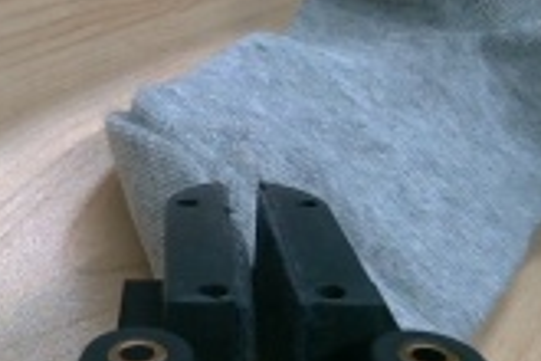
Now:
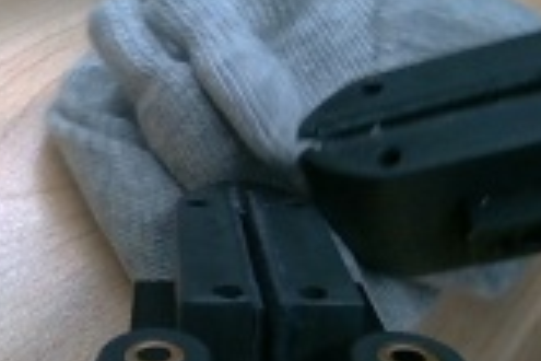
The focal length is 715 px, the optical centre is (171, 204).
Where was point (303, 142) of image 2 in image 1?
moved
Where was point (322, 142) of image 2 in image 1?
moved
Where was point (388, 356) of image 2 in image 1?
on the gripper
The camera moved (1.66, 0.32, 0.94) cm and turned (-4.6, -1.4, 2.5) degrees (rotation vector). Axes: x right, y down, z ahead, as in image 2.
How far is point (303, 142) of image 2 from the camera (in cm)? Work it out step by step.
Same point in image 1: it moved, so can't triangulate
Estimated depth ≈ 8.7 cm
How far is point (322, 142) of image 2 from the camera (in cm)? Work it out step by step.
Same point in image 1: it moved, so can't triangulate
Estimated depth ≈ 8.6 cm
